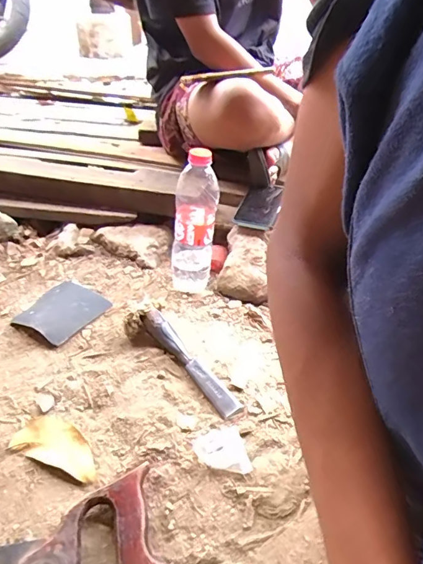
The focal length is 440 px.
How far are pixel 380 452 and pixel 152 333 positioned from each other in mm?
385

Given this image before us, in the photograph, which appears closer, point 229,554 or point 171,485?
point 229,554

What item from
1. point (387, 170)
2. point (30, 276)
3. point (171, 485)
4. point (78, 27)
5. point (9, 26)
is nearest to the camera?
point (387, 170)

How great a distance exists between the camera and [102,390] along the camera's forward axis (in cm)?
53.8

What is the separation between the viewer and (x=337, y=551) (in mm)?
227

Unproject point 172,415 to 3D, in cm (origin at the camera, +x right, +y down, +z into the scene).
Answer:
(-4.5, 15.2, 51.1)

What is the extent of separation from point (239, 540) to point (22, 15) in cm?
207.1

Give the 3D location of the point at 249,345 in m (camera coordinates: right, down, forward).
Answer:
(0.053, 0.088, 0.612)

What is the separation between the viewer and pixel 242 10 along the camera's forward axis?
924mm

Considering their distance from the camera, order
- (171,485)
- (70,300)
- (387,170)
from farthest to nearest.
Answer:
1. (70,300)
2. (171,485)
3. (387,170)

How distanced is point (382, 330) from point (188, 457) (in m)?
0.341

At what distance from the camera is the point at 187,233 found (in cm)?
64.0

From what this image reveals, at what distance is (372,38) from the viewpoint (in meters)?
0.142

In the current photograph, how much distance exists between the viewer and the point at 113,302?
678 mm

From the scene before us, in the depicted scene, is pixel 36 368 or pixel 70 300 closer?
pixel 36 368

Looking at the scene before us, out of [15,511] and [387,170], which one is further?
[15,511]

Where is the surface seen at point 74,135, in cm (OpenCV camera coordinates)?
(-36.8, -39.6, 117.1)

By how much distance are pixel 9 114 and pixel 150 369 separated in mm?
1068

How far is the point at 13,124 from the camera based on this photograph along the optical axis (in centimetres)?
119.4

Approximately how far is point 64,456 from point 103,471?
45 mm

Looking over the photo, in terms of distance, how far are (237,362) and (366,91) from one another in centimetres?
46.0

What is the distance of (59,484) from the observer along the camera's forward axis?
45.4 cm

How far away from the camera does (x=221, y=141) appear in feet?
2.607
